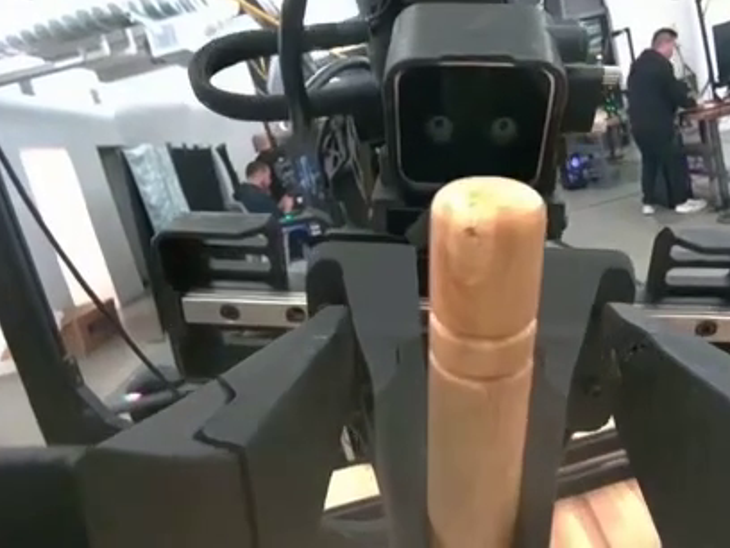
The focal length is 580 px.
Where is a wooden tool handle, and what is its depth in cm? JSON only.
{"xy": [487, 214], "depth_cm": 7.9}
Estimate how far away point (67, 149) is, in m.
5.396
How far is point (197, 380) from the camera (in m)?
0.185
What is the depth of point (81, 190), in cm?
545.9
